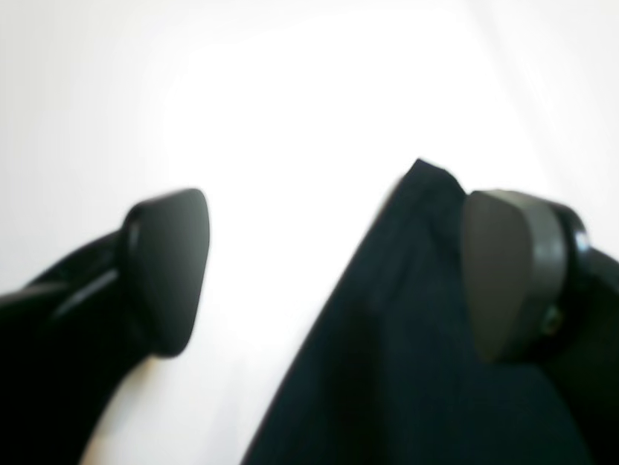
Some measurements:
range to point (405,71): 9.2 inches.
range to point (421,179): 8.3 inches.
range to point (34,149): 7.3 inches.
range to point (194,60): 8.3 inches.
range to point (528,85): 9.8 inches.
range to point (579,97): 10.0 inches.
